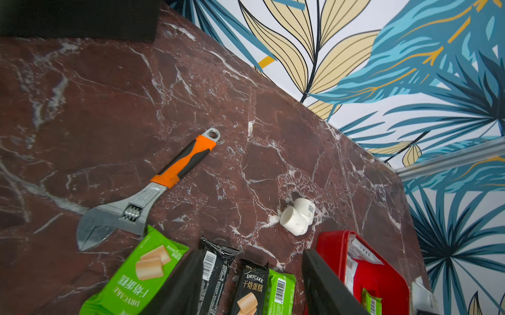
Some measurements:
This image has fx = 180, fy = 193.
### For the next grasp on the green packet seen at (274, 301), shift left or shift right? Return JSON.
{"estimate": "right"}

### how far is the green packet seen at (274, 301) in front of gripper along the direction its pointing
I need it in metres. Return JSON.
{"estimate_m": 0.067}

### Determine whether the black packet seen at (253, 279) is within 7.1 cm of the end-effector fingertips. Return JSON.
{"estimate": false}

